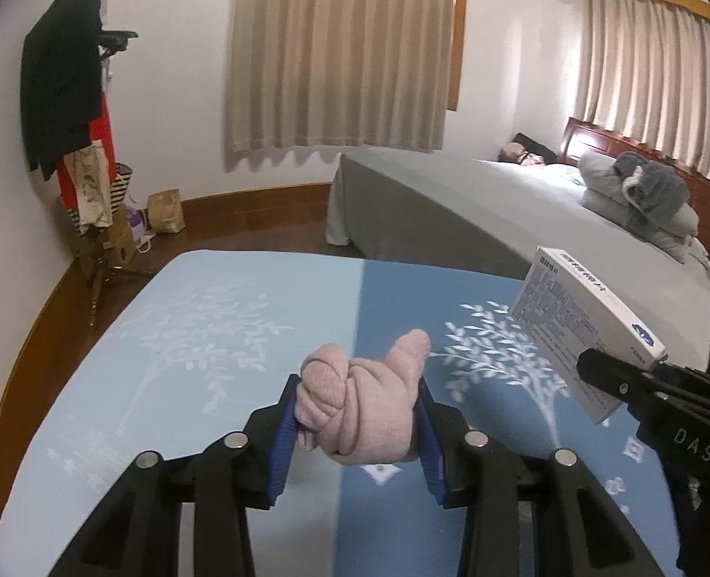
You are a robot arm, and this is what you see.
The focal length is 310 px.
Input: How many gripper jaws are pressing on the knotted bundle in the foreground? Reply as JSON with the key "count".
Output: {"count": 2}
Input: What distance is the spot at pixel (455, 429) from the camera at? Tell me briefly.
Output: Close to 7.9 cm.
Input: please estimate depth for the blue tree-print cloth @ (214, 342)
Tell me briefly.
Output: Around 26.0 cm.
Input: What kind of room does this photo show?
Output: It shows a bedroom.
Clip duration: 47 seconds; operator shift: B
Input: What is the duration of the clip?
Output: 47 seconds
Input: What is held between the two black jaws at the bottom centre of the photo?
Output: a pink knotted cloth
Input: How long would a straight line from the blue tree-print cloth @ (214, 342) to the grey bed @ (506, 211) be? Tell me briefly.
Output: My estimate is 88.0 cm.
